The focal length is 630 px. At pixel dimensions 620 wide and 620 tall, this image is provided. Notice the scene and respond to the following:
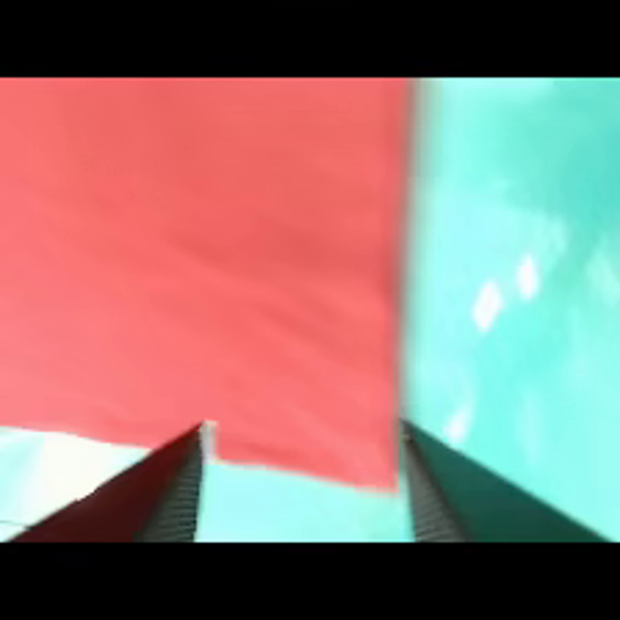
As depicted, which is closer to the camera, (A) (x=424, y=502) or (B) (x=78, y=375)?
(A) (x=424, y=502)

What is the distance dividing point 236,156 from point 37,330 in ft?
0.531

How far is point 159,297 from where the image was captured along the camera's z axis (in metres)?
0.307

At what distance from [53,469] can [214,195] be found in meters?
0.240

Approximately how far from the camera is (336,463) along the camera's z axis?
0.325m

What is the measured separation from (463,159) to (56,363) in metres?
0.242

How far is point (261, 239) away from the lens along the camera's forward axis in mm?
271

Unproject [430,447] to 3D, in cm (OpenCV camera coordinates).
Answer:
(3.7, 2.3, 14.5)

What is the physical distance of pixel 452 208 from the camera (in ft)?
0.778

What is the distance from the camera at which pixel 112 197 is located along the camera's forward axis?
0.932 feet

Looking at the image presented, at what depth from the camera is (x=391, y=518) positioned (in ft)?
1.087

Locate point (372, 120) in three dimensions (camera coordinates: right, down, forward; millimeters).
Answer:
(37, -81, 230)

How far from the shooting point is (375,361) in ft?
0.930

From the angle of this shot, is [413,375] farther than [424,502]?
Yes

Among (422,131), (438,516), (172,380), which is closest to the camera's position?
(438,516)

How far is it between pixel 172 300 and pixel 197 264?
0.026 metres

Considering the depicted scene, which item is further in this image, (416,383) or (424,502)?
(416,383)

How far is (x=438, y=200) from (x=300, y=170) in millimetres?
54

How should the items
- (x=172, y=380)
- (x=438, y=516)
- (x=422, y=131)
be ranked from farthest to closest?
(x=172, y=380) > (x=422, y=131) > (x=438, y=516)

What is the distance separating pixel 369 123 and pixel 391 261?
0.055 m

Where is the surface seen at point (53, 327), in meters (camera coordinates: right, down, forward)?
(-0.116, -0.009, 0.342)

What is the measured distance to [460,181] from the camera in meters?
0.232

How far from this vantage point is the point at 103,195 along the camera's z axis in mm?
285
